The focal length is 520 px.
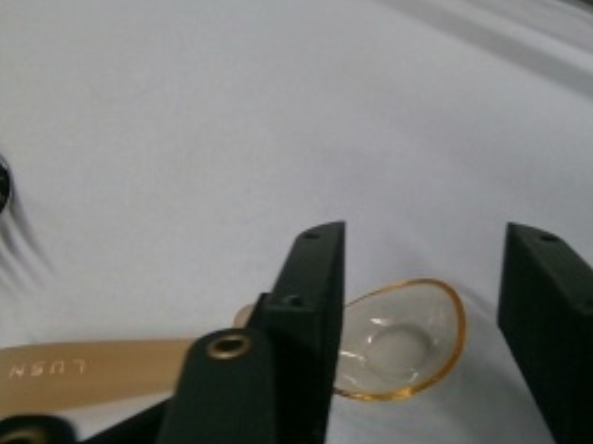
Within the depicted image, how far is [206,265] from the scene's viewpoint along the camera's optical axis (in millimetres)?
154

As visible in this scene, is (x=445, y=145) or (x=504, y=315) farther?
(x=445, y=145)

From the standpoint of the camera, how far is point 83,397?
0.446 feet

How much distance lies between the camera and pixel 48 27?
0.24 meters

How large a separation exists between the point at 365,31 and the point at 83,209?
11.2cm

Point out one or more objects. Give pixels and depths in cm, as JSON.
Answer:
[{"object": "plastic spoon", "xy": [400, 341], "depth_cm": 12.3}]

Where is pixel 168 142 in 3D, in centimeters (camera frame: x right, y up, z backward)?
(-4.2, 2.7, -18.2)

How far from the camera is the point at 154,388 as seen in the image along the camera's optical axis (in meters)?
0.13

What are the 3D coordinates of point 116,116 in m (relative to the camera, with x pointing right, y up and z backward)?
(-0.064, 0.038, -0.197)

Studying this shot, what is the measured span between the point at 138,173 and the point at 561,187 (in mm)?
132

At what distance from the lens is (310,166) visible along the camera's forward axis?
15.8 centimetres

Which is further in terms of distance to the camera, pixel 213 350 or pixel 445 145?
pixel 445 145

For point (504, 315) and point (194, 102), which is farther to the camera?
point (194, 102)

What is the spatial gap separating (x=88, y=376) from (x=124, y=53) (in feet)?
0.43

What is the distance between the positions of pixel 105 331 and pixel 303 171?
7.3cm

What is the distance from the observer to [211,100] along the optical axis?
18.5 cm

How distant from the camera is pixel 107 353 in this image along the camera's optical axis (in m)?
0.13

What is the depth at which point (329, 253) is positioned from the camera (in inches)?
3.46
